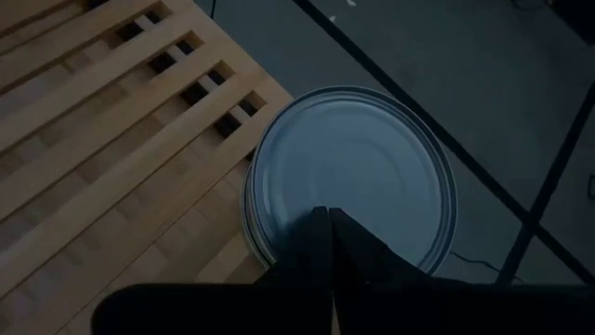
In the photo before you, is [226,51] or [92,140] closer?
[92,140]

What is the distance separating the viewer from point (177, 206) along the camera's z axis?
15.3 centimetres

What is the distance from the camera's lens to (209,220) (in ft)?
0.525

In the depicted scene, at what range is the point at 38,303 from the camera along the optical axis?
13.1cm

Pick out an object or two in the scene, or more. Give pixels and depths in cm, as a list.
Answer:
- silver-topped tin [353,177]: 12.2 cm

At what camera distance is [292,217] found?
11.1 cm

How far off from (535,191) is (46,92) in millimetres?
1681

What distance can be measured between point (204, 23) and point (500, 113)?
1.583 metres

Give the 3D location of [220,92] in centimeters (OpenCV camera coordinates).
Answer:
(-4.7, -4.5, 17.8)

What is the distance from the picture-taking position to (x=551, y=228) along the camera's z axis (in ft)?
4.393

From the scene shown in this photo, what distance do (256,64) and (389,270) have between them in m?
0.160

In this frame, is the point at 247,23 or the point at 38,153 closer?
the point at 38,153

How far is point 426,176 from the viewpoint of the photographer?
13.1cm

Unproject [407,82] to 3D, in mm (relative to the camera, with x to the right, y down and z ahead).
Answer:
(465, -375, 1296)

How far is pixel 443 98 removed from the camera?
1.331 metres

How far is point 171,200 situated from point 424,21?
5.252 ft

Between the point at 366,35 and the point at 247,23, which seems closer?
the point at 247,23

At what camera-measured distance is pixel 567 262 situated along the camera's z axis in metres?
1.330
